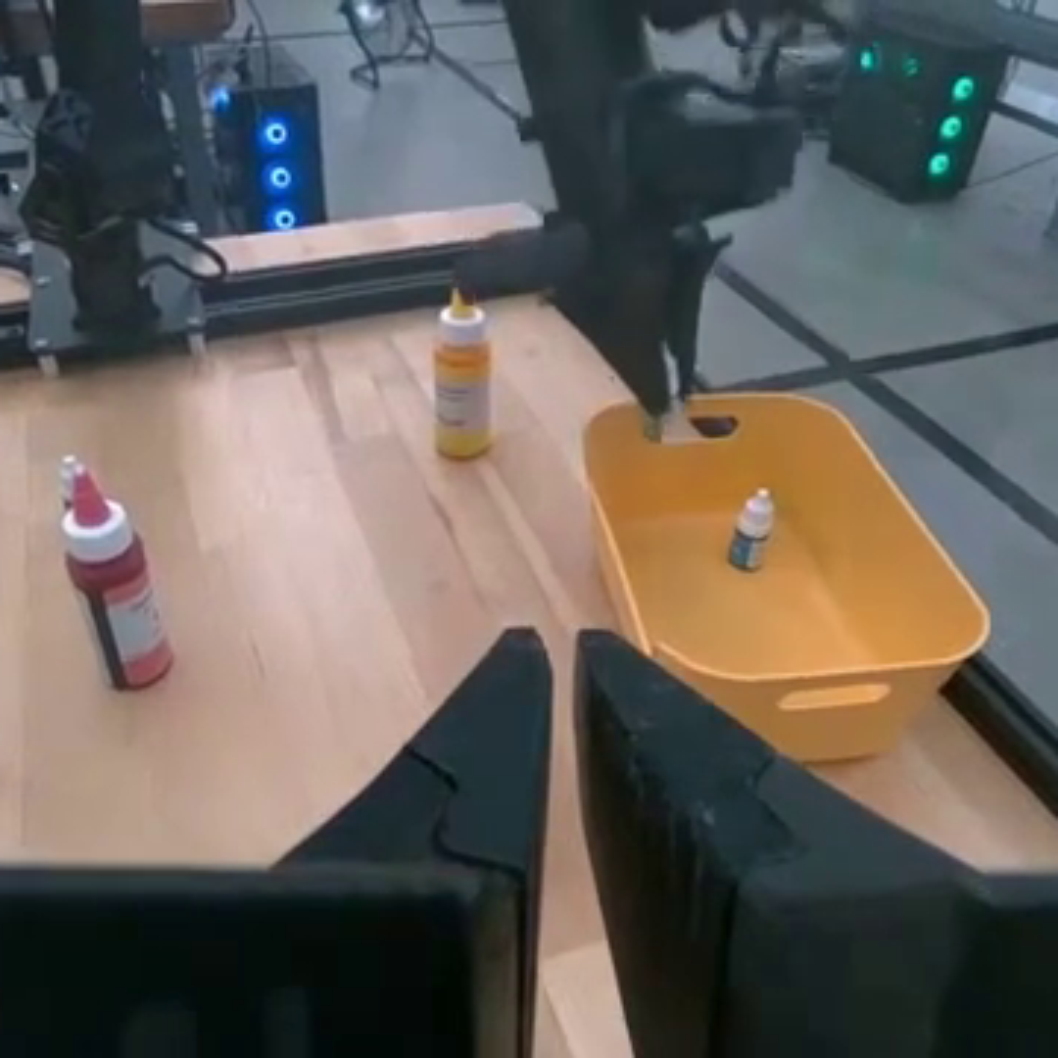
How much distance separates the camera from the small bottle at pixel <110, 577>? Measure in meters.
about 0.427 meters
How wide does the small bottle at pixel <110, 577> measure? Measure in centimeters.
about 3.1 centimeters
